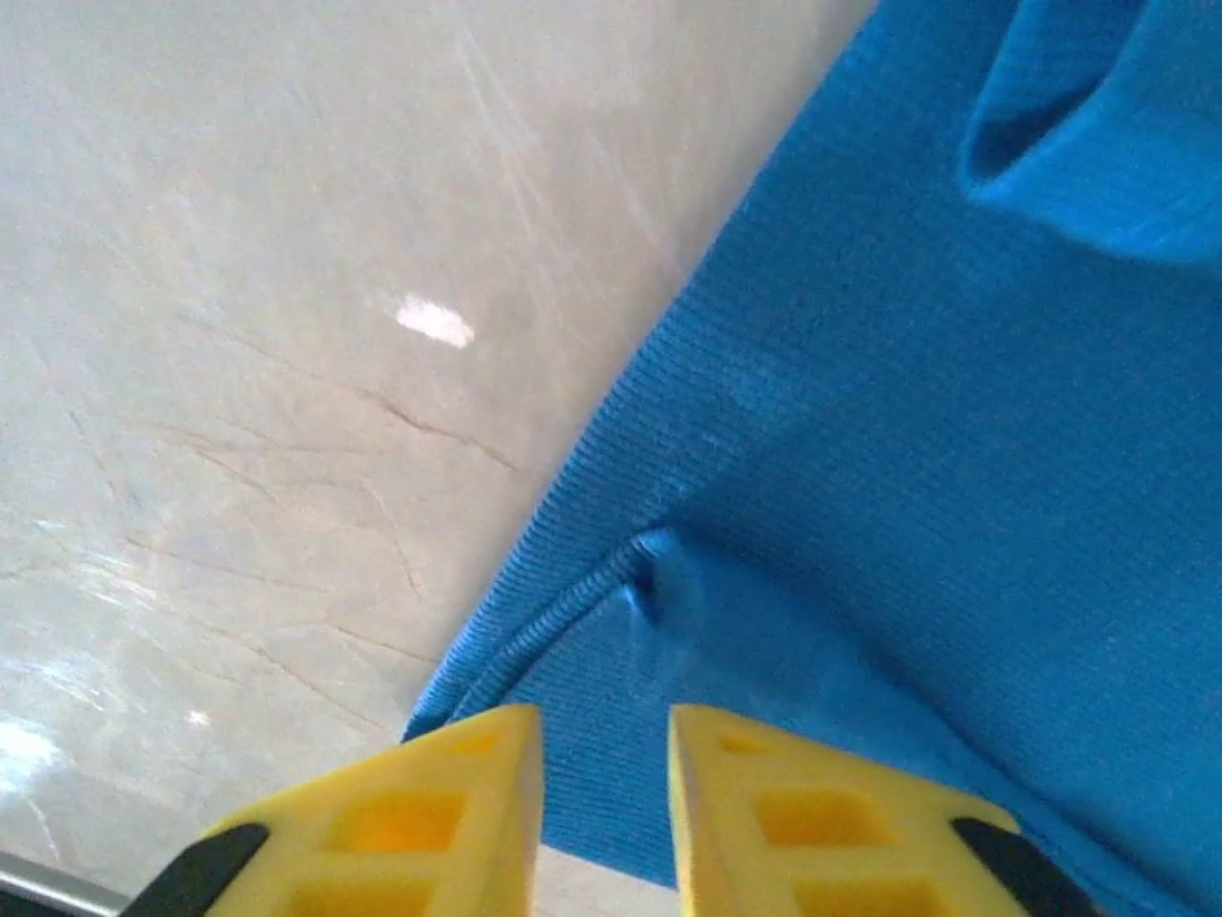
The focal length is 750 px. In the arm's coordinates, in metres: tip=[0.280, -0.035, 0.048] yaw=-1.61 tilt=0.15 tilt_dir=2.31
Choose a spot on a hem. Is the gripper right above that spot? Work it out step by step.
Hem: pixel (573, 631)
Spot straight below the gripper: (624, 586)
Gap right in the image: about -0.008 m
Gap up in the image: about -0.011 m
Image right, in the arm's axes = (cos(yaw), sin(yaw)) = (cos(-1.61), sin(-1.61)) = (-0.039, -0.999)
Image up, in the arm's axes = (-sin(yaw), cos(yaw)) = (0.999, -0.039)
Move = gap right * image right + gap up * image up = -0.008 * (-0.039, -0.999) + (-0.011) * (0.999, -0.039) = (-0.011, 0.008) m
Target = tip + move = (0.280, -0.035) + (-0.011, 0.008) = (0.269, -0.027) m
Distance to move = sqrt((-0.011)^2 + 0.008^2) = 0.014 m
Lined up (within 0.02 m)? 0.014 < 0.02, so yes
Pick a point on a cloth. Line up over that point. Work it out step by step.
Cloth: pixel (919, 478)
Spot straight below the gripper: (624, 586)
Gap right in the image: about 0.041 m
Gap up in the image: about 0.021 m
Image right, in the arm's axes = (cos(yaw), sin(yaw)) = (cos(-1.61), sin(-1.61)) = (-0.039, -0.999)
Image up, in the arm's axes = (-sin(yaw), cos(yaw)) = (0.999, -0.039)
Move = gap right * image right + gap up * image up = 0.041 * (-0.039, -0.999) + 0.021 * (0.999, -0.039) = (0.019, -0.042) m
Target = tip + move = (0.280, -0.035) + (0.019, -0.042) = (0.299, -0.077) m
Distance to move = sqrt(0.019^2 + (-0.042)^2) = 0.046 m
Lined up to begin with (within 0.02 m)? 0.046 >= 0.02, so no
